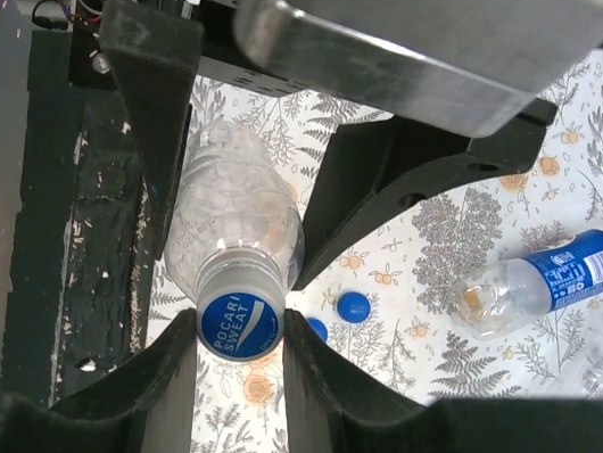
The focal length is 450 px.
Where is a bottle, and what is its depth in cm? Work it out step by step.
Pixel: (502, 296)
Endpoints: (526, 256), (545, 312)
Size in pixels = √((545 - 526)² + (312 - 256)²) = 59 px
Actual size ≈ 5.1 cm
Distance = focal length · actual size / size in pixels = 450 · 5.1 / 59 = 38.9 cm
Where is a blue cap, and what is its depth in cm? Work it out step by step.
Pixel: (353, 306)
Endpoints: (337, 307), (370, 307)
Size in pixels = 370 - 337 = 33 px
Actual size ≈ 3.1 cm
Distance = focal length · actual size / size in pixels = 450 · 3.1 / 33 = 42.3 cm
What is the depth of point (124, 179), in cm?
45.3
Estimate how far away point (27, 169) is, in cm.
44.9
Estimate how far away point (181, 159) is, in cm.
15.5
